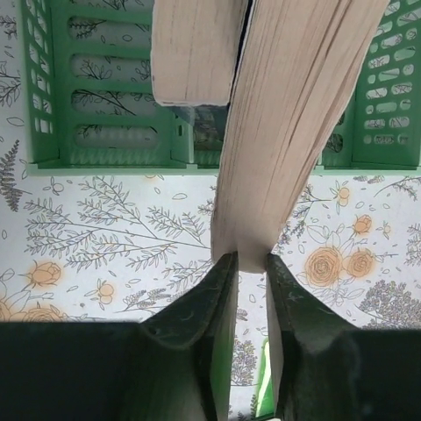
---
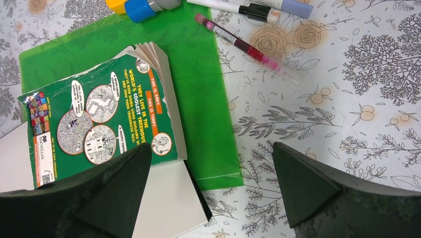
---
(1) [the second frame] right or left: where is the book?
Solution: left
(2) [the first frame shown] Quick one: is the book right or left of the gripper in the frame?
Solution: right
